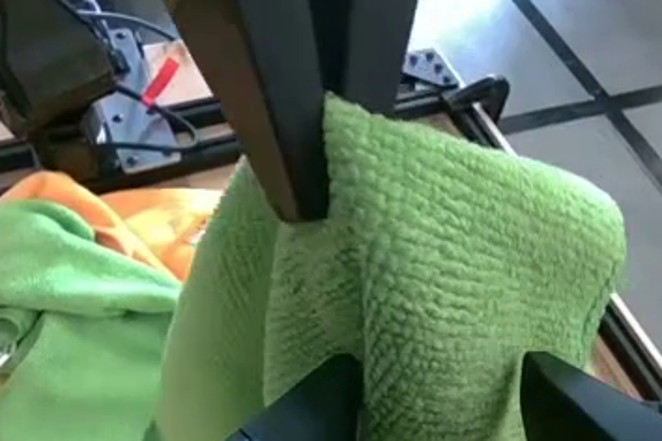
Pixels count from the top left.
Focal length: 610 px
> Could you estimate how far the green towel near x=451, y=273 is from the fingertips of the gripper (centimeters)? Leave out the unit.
2.4
